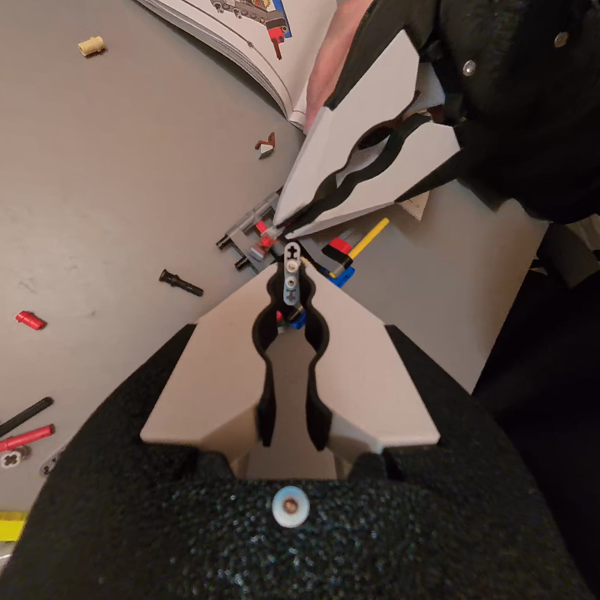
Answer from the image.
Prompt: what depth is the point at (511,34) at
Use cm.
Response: 13.0 centimeters.

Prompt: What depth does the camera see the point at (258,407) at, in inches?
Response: 2.8 inches.

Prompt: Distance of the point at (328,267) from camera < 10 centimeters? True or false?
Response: False.

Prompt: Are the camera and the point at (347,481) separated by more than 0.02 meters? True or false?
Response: True.

